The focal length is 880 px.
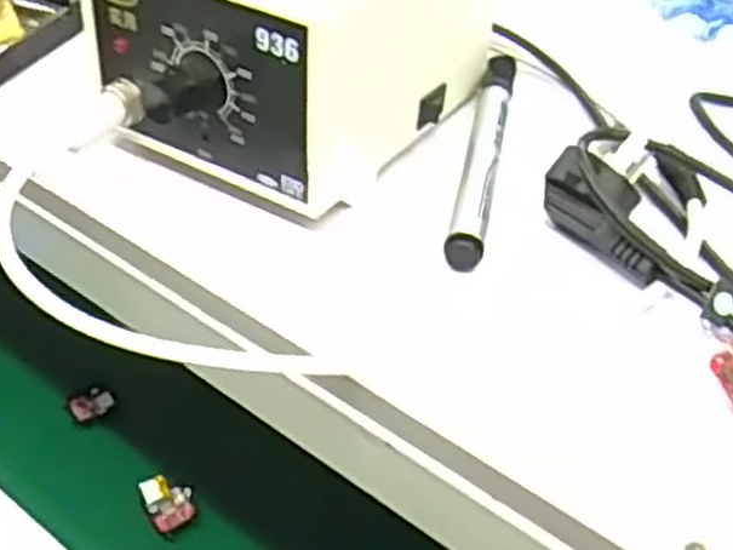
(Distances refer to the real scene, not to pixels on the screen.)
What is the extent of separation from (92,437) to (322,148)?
498 mm

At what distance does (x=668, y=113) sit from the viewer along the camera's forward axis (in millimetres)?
405

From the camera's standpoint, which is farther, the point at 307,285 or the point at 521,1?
the point at 521,1

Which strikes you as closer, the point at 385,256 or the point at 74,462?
the point at 385,256

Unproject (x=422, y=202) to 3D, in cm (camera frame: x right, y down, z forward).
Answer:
(2.3, -2.9, 36.0)

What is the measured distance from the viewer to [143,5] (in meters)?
0.33

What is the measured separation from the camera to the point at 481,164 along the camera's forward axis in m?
0.36

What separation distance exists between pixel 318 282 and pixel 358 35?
0.13 m

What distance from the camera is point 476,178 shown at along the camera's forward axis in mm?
352

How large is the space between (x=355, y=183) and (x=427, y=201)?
3.0 centimetres

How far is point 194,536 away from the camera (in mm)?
705

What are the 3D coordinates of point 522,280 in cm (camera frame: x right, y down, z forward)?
(5.8, 0.2, 32.9)

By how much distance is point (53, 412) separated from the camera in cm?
79.3

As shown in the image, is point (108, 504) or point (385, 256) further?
point (108, 504)

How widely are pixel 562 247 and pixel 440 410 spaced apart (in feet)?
0.30

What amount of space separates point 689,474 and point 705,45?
25.6cm

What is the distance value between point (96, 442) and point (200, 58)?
52.4 centimetres

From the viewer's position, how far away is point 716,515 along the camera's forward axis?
25.3 cm

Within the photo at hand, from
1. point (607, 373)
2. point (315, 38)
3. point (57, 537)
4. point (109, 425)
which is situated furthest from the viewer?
point (109, 425)

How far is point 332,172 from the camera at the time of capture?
362mm

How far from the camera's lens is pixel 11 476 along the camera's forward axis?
0.74 metres

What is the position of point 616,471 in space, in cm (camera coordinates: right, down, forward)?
(7.7, 6.1, 27.1)

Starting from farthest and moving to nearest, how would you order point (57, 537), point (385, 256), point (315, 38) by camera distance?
point (57, 537) > point (315, 38) > point (385, 256)
